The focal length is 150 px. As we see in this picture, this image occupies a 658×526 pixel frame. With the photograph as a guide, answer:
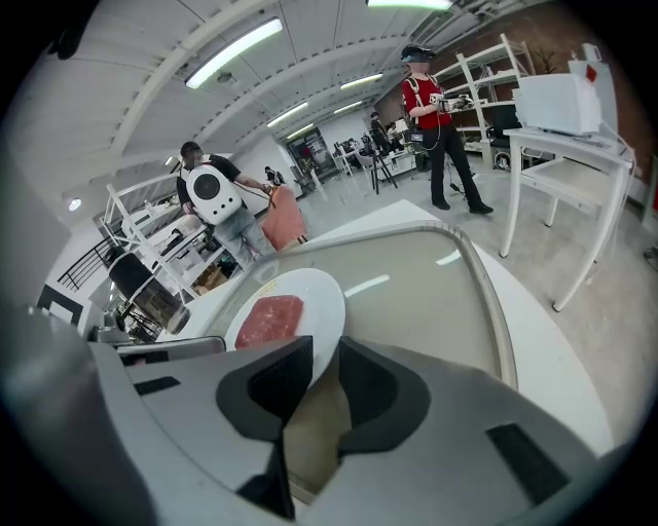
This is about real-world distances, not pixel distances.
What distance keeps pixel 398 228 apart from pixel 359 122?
586.6cm

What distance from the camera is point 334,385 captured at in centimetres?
9.2

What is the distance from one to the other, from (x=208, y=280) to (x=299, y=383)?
2.194 meters

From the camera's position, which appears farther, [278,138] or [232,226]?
[278,138]

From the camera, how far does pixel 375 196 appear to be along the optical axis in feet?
7.933

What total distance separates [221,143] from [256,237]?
3931 millimetres

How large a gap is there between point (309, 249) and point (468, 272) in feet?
0.716

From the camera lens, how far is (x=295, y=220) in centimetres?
163.8

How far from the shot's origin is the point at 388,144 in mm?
3645

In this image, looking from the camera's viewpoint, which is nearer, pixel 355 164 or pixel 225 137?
pixel 225 137

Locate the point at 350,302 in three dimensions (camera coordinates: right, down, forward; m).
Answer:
(0.020, 0.040, 0.143)

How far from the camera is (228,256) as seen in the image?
2443 millimetres

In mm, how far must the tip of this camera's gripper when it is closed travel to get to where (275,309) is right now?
53

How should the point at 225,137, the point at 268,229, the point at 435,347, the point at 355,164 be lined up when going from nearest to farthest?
the point at 435,347, the point at 268,229, the point at 225,137, the point at 355,164

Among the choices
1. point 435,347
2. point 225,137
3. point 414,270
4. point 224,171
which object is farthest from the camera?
point 225,137

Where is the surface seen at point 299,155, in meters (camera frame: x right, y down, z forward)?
(-0.907, -3.313, 4.352)

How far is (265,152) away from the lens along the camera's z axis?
4122 mm

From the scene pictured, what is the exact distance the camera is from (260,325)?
0.133 metres

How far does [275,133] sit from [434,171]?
4.911 metres

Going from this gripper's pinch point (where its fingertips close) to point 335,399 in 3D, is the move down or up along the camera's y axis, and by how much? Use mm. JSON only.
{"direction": "down", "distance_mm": 40}

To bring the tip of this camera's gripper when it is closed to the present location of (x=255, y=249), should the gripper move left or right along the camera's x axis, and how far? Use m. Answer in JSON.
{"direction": "left", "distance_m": 0.669}

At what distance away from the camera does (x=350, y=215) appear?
7.537ft

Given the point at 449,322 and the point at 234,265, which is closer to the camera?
the point at 449,322

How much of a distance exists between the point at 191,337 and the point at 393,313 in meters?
0.355

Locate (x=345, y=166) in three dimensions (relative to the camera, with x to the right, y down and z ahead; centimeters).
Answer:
(58.5, -311.0, 472.2)

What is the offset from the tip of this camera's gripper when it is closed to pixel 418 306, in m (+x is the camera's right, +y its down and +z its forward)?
(0.077, -0.017, 0.001)

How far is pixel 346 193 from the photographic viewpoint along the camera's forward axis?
10.631 feet
